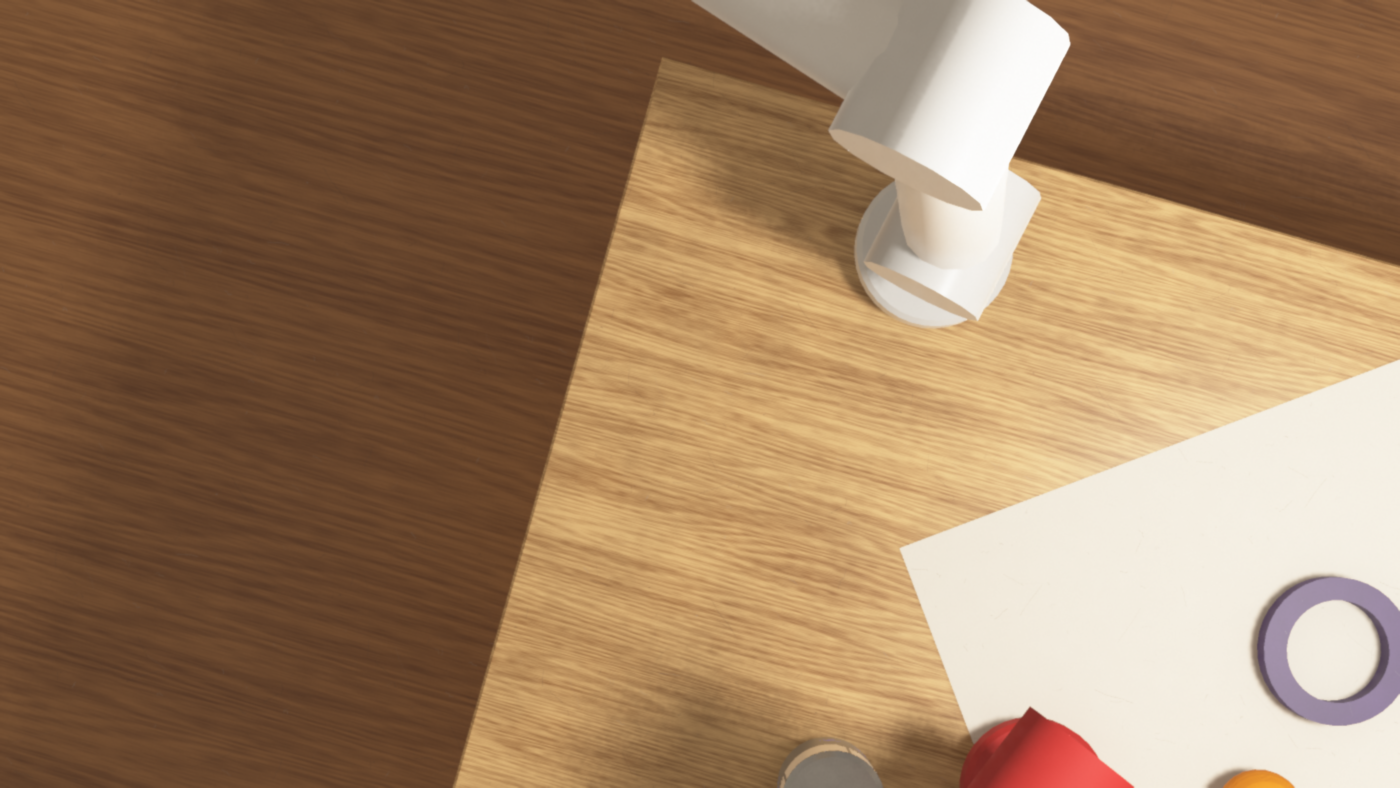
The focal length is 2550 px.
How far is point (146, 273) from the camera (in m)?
2.604
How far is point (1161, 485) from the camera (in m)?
1.923
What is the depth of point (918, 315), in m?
1.894
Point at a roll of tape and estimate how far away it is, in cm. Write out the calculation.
Location: (1278, 644)
Opposite edges: (1328, 576), (1328, 724)
Apparent size = 724 - 576 = 148 px
True size: about 10.9 cm
Depth = focal length * true size / apparent size = 2550 * 10.9 / 148 = 187.8 cm
